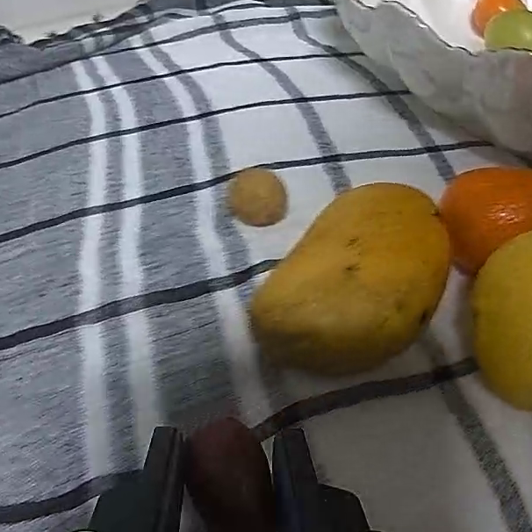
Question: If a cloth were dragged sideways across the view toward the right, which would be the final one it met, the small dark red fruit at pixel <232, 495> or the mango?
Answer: the mango

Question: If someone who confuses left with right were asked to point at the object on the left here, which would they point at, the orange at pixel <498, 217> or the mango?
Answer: the orange

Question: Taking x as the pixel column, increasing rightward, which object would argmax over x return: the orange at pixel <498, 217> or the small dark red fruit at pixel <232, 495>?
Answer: the orange

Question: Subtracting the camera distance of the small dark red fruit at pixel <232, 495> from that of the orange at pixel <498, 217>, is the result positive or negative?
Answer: positive

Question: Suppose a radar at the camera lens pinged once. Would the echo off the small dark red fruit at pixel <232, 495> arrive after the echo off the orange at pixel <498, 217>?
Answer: no

